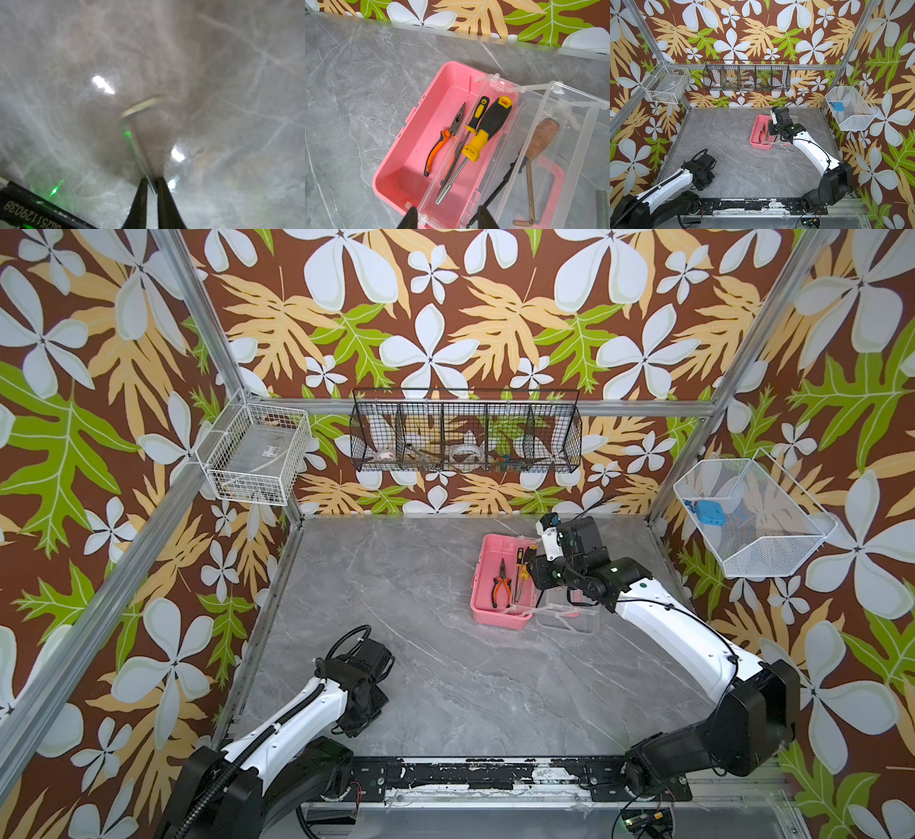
**For the fingertips to meet the bolt at 603,224, what sideways, vertical and forward/back shift is required? Report lengths in inches.**
right by 6.7 / down by 2.7 / forward by 1.5

